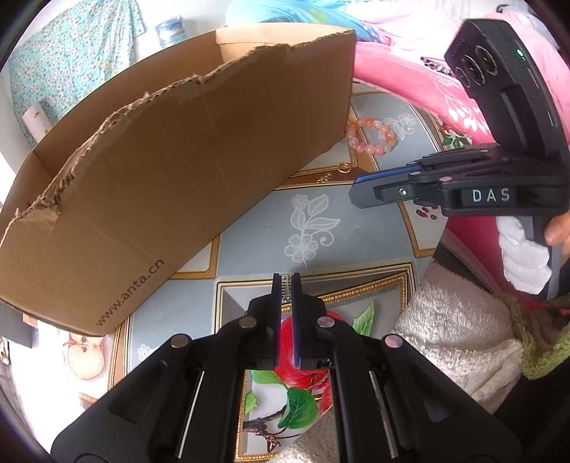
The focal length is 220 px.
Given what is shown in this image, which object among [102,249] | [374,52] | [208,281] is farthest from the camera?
[374,52]

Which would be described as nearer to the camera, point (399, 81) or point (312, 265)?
point (312, 265)

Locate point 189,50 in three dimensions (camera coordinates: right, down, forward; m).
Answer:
(-0.131, -0.239, 0.201)

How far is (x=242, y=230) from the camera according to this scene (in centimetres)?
15.9

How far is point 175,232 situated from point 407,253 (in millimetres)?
157

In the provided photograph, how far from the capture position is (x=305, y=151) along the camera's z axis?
0.576 feet

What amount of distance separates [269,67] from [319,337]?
0.428ft

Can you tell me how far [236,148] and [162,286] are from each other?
0.362 ft

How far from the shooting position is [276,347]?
0.07m

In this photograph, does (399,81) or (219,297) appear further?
(399,81)

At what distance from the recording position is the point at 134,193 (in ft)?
0.28

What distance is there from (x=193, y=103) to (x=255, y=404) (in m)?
0.16

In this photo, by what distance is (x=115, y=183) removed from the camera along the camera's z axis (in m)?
0.07

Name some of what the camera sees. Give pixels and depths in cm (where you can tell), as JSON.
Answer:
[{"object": "patterned worktop", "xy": [249, 242], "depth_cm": 15.3}, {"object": "fluffy towel", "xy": [459, 327]}]

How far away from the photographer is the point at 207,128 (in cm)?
9.5

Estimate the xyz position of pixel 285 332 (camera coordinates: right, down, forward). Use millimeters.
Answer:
(-1, 61, 117)

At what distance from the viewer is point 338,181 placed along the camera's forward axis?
0.18 metres

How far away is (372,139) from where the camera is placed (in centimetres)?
20.1
